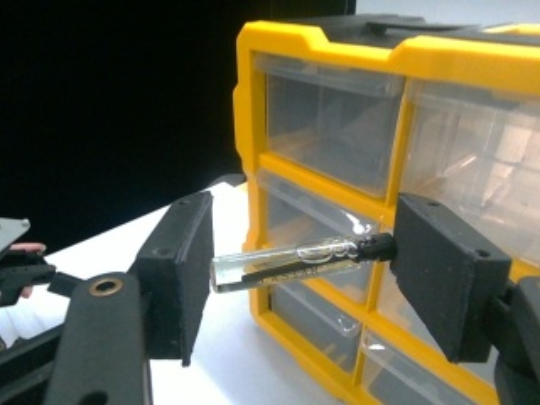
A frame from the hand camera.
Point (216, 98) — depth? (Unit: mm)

1433

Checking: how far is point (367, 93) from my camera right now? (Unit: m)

0.204

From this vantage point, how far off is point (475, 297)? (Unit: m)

0.070

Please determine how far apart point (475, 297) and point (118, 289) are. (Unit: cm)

6.6

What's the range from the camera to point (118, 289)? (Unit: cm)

6.4

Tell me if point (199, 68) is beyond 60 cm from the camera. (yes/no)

Yes

